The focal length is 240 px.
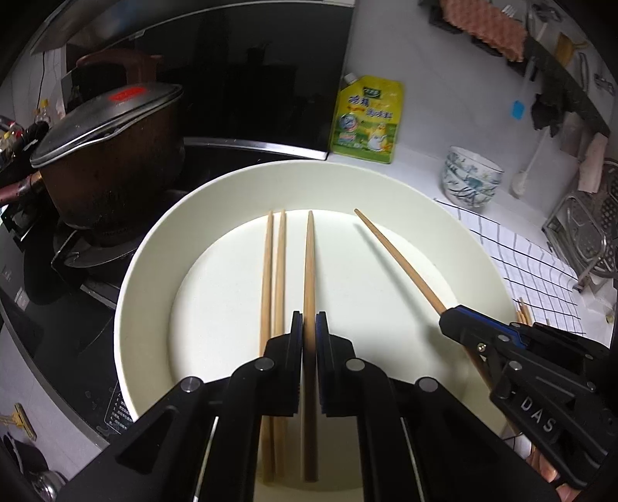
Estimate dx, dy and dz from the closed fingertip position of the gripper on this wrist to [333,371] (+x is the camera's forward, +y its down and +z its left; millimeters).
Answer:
(-54, 5, -9)

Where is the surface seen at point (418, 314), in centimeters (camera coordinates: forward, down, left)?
(19.4, 5.1, -9.9)

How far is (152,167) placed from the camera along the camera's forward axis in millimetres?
176

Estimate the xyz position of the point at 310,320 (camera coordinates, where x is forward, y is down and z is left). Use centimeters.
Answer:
(13.2, 3.5, -0.1)

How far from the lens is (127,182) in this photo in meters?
0.158

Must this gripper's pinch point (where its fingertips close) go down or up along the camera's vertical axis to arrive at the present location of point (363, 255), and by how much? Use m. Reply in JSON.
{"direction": "up", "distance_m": 0.038}

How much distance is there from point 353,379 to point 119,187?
0.225 m

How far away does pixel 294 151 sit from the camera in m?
0.414

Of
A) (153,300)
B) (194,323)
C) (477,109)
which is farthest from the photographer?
(477,109)

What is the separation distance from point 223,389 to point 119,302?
3.46 inches

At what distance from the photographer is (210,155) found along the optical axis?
39.5cm

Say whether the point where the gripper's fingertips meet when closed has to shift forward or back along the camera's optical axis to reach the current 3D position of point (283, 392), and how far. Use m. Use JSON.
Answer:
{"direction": "back", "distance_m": 0.060}

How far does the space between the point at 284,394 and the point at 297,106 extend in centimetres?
42.2

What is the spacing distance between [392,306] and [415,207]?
0.108 metres

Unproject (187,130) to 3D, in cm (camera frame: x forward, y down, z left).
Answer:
(41.0, -28.0, 26.4)

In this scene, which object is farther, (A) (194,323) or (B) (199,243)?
(B) (199,243)

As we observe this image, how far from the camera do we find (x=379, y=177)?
22.9 cm

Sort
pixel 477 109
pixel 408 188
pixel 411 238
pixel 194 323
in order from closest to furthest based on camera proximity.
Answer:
pixel 194 323, pixel 408 188, pixel 411 238, pixel 477 109

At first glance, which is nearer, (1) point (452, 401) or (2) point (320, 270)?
(1) point (452, 401)

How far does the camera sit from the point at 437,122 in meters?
0.376

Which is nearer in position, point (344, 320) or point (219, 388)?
point (219, 388)

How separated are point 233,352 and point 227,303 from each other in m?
0.041

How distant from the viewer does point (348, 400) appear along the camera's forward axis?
68 millimetres

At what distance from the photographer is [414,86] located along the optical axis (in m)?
0.337

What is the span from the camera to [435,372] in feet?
0.523

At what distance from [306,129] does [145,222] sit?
31.6 centimetres

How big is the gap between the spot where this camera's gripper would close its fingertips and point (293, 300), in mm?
58
